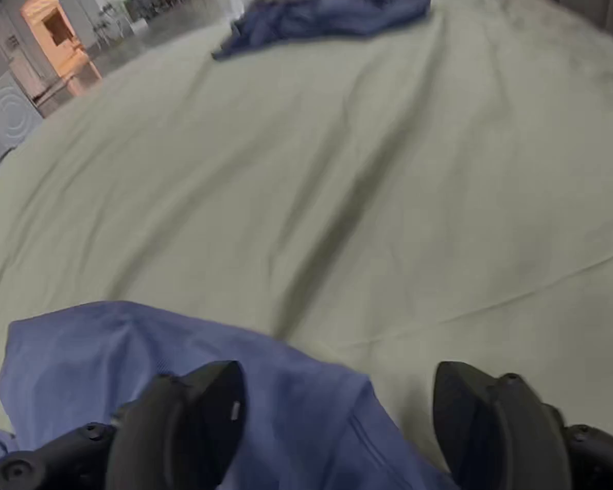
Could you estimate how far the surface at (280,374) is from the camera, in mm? Approximately 125 mm
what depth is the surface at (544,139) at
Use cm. Approximately 16.1 cm
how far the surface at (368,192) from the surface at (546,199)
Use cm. Approximately 11.5 cm
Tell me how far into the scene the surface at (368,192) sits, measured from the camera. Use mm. Approximately 170 mm
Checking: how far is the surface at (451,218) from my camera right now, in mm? Approximately 149 mm
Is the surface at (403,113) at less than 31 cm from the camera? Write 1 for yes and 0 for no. 1
